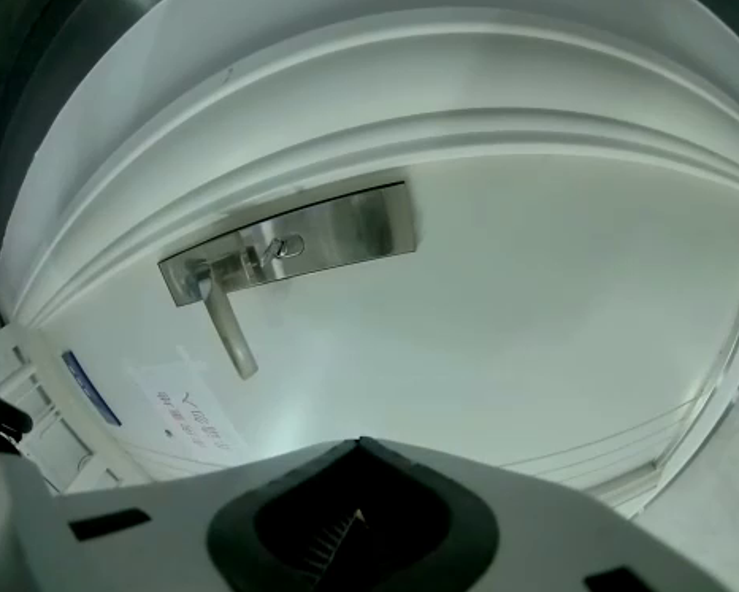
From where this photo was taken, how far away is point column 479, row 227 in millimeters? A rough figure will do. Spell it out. two hundred twenty-four millimetres
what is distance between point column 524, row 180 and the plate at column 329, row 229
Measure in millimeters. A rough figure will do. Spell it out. one hundred ninety-five millimetres
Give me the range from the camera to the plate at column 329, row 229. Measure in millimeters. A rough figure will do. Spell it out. two hundred thirty millimetres
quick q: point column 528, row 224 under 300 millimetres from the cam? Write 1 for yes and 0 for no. 1
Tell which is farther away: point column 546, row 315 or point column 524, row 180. point column 546, row 315
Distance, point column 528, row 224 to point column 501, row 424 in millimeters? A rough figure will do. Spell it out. two hundred ninety-eight millimetres
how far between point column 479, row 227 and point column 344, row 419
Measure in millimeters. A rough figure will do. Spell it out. three hundred twenty-four millimetres
